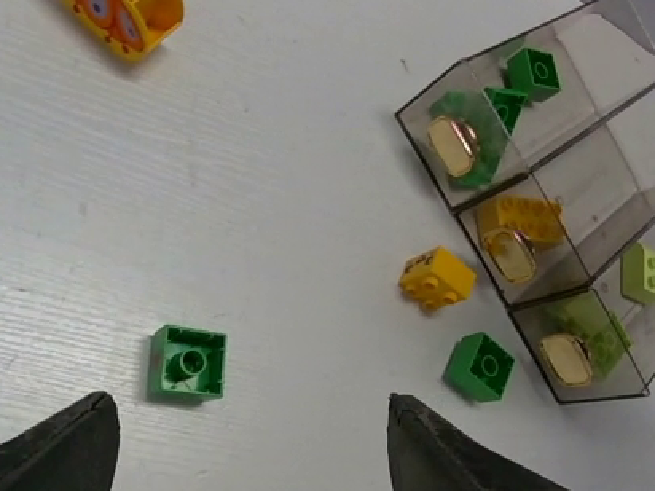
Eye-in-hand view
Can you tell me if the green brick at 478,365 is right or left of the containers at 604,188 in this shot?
Left
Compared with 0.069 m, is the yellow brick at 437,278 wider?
No
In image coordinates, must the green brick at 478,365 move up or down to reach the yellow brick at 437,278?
Up
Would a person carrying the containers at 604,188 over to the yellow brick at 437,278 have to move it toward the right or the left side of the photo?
Left
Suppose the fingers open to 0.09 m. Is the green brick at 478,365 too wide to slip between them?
No
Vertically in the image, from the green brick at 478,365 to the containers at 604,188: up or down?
Up
